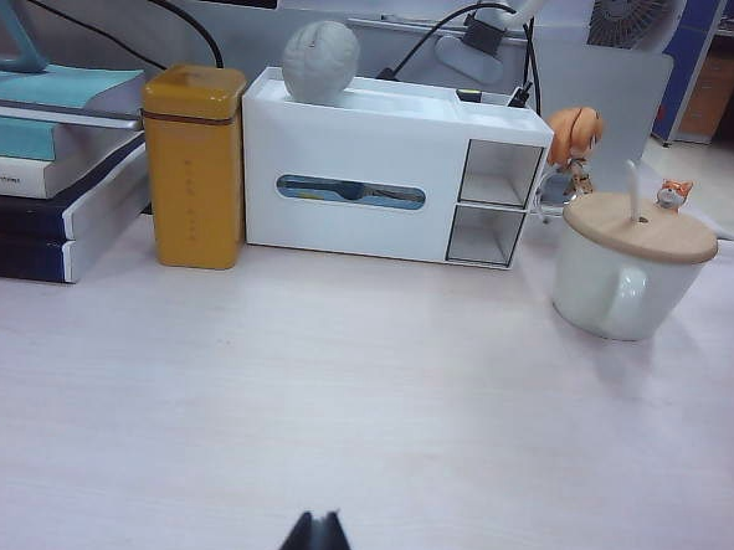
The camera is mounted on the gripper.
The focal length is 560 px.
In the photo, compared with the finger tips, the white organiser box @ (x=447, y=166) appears higher.
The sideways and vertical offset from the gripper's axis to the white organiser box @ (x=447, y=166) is 6.1 cm to the right and 6.3 cm down.
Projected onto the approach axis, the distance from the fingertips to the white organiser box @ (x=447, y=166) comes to 36.9 cm.
